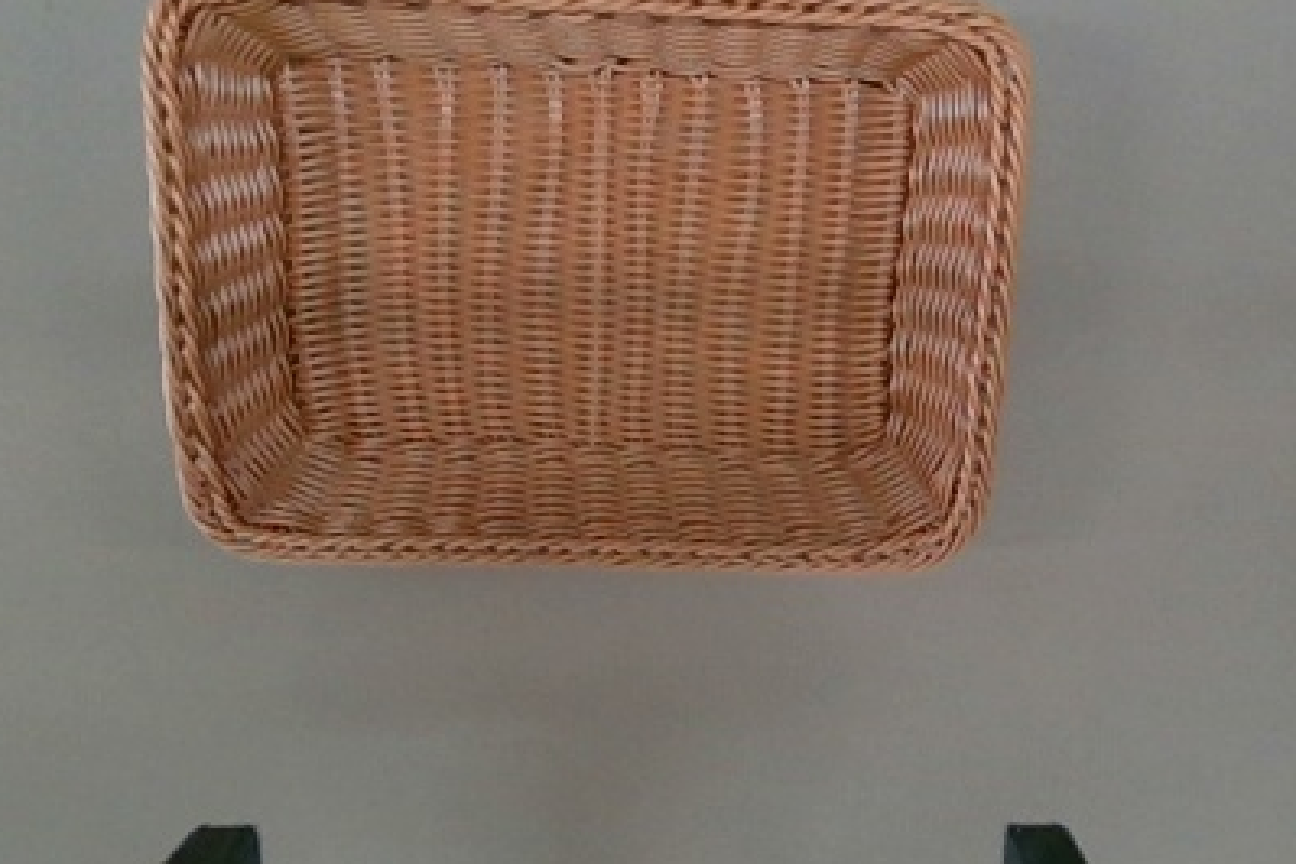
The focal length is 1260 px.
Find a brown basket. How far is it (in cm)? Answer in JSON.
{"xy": [557, 267], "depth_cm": 56.3}
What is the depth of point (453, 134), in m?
0.54
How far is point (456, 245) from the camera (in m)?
0.56
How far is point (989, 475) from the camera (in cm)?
54.3
